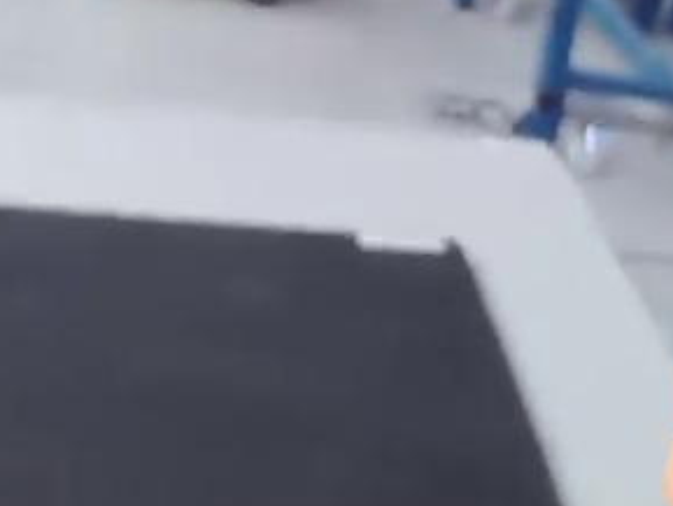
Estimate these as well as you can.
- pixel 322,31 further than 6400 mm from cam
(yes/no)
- no
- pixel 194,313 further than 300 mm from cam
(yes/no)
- yes
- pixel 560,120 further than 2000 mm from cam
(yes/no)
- yes
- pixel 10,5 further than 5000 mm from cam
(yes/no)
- no
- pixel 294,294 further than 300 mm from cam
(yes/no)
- yes
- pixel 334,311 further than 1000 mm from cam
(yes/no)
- no
